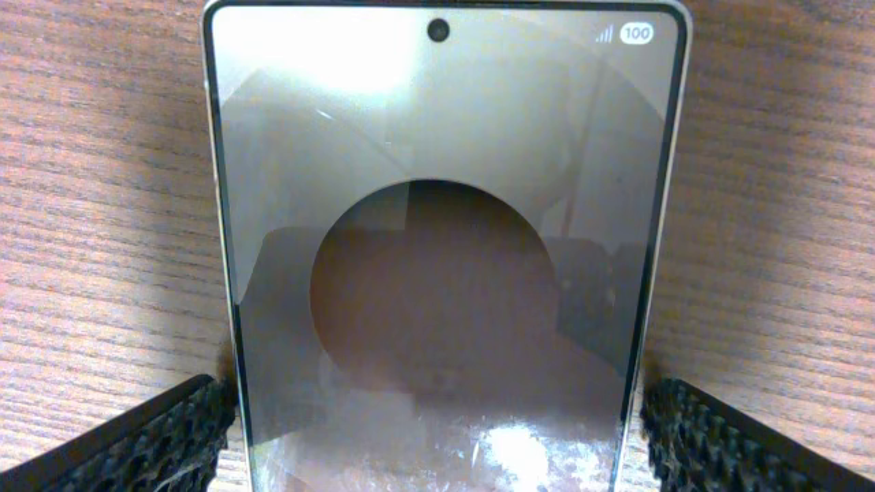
tcp to the phone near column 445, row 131 along the approach axis, how far
In cm, please.
1.0
how much to move the arm left or right and up or down so it lines up with the phone
In cm, please.
right by 0.2, up by 5.6
